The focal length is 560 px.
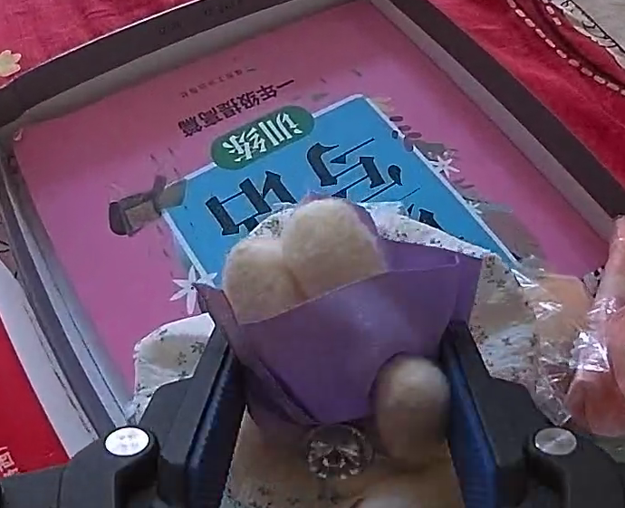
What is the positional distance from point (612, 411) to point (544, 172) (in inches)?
5.77

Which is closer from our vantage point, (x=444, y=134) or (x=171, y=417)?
(x=171, y=417)

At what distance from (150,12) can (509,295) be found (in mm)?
247

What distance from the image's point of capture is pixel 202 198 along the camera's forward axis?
232mm

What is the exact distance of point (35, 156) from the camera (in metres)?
0.224

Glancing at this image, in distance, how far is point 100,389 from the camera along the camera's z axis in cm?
18.7

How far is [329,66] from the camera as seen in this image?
27.3 cm

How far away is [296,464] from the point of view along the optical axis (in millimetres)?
116

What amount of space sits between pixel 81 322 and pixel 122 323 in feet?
0.055

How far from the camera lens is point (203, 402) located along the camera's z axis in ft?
0.305

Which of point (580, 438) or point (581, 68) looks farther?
point (581, 68)

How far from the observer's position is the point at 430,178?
25.0 cm

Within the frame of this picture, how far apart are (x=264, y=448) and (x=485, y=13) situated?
11.51 inches

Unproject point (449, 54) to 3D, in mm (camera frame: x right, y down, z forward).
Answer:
(72, -104, 272)

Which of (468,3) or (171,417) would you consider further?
(468,3)

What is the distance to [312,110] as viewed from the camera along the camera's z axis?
26.0 cm

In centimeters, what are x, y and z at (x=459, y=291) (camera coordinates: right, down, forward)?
(3.0, 0.8, 11.3)
